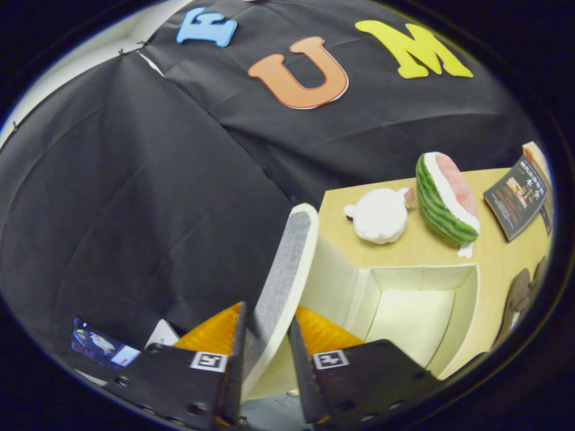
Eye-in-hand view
Q1. Less than 10 inches from the camera: is that where the light wooden table @ (420, 242) is? (yes/no)
A1. no

Q2. Figure out whether pixel (180, 109) or pixel (406, 249) is nearer the camera. Reply in plain English.
A2. Comparing pixel (406, 249) with pixel (180, 109), the nearer to the camera is pixel (406, 249).

Q3. In this picture, how far from the camera is the white plush toy @ (379, 215)? Round it. Reply in plain English.
A3. Judging by eye, the white plush toy @ (379, 215) is 17 inches from the camera.

